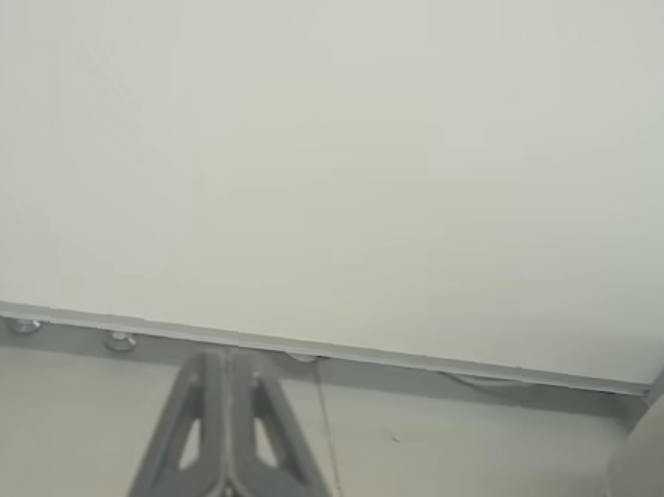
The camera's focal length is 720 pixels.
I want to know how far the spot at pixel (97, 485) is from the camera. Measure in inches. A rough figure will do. About 26 in.
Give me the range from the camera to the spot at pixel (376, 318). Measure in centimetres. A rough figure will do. About 84 cm.
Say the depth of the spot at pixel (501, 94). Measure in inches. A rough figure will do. About 28 in.
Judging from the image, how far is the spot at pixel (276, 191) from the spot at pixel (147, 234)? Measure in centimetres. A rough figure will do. About 14 cm.
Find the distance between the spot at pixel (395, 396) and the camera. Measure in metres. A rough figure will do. About 0.89 m.
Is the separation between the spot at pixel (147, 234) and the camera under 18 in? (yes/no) No.
